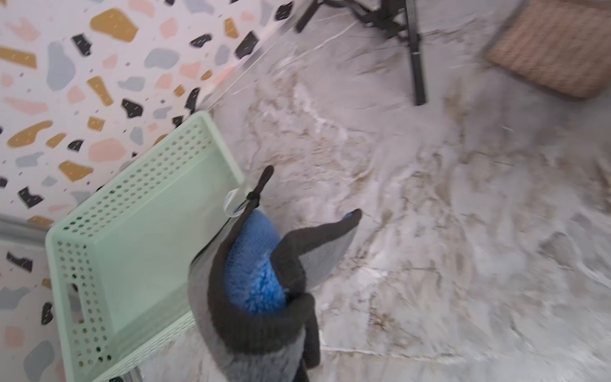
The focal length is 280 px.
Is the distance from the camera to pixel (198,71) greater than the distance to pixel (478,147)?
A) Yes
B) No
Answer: A
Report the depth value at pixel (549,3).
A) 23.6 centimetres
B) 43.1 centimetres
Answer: B
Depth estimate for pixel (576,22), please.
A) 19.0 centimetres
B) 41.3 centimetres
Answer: B
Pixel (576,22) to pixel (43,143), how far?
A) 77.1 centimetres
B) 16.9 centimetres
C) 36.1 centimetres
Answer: A
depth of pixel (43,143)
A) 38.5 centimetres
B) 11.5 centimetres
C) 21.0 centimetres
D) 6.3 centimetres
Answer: A
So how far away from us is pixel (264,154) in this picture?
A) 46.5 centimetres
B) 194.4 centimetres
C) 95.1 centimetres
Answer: A
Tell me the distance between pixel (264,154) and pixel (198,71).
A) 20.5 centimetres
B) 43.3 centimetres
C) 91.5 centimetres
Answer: A
